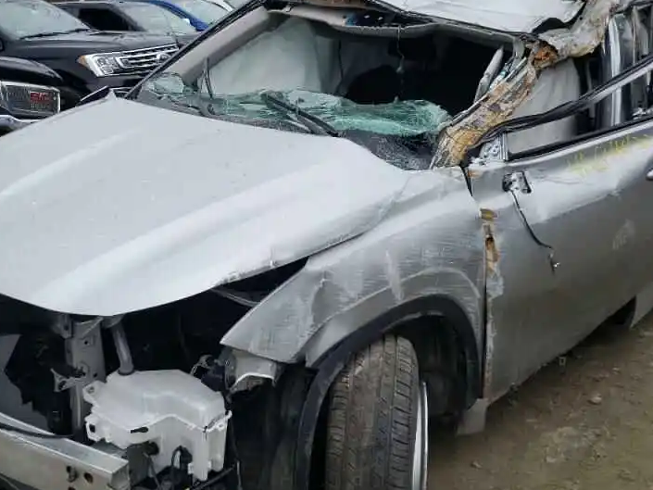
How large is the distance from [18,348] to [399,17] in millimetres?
2113

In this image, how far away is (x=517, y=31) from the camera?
3.40 meters

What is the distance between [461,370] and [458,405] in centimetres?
15

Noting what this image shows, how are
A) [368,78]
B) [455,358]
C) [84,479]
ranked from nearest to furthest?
1. [84,479]
2. [455,358]
3. [368,78]

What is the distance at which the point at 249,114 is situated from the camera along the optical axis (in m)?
3.47

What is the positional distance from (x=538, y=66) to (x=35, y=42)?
754cm

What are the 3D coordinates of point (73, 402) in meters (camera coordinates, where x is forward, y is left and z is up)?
(2.47, 0.71, -0.44)

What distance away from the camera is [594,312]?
12.1 feet

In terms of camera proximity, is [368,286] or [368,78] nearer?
[368,286]

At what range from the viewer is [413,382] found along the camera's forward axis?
8.76 ft

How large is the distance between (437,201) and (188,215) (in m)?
0.80

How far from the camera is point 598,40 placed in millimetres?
3639

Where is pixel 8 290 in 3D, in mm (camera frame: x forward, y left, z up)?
(2417, 870, -125)

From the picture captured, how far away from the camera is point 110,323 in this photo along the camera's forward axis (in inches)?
98.6

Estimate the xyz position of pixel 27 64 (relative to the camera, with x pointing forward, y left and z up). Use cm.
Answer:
(824, 277, 167)

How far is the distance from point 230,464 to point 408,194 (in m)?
0.99

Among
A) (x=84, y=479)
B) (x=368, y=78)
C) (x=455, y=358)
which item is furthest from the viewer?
(x=368, y=78)

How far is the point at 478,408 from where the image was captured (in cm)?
315

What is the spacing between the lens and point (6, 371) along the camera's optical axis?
106 inches

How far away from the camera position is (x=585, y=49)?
3.54 m

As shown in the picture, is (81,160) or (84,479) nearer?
(84,479)

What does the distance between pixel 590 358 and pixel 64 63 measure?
675 cm

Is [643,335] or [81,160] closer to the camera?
[81,160]
